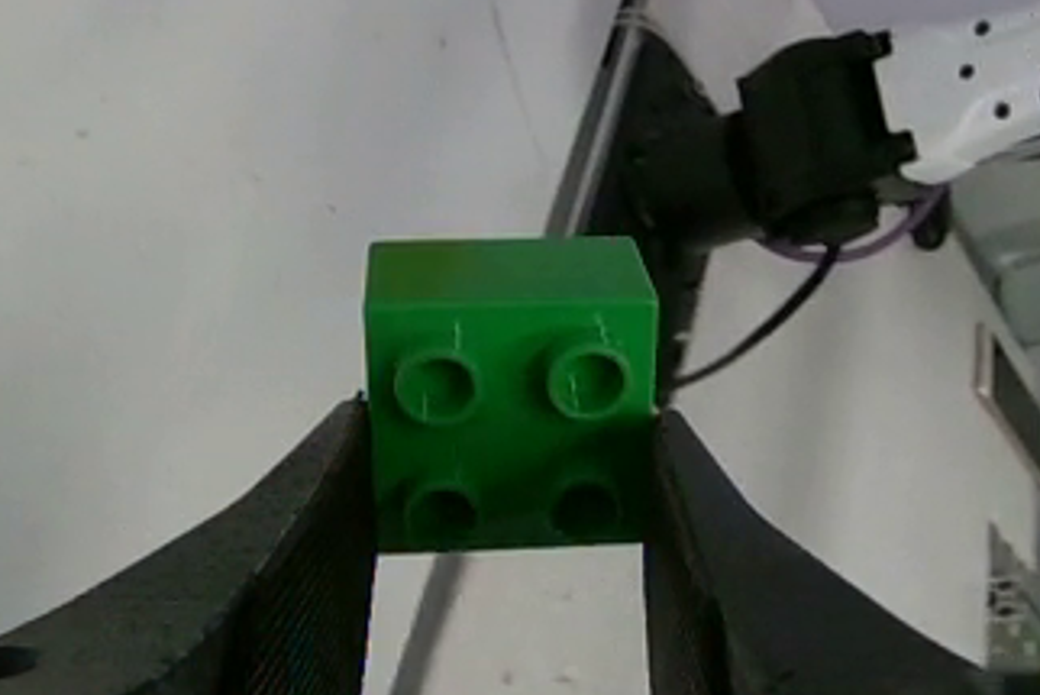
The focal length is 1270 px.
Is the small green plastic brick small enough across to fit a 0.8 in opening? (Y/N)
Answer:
N
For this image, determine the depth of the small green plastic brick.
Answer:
5.4 in
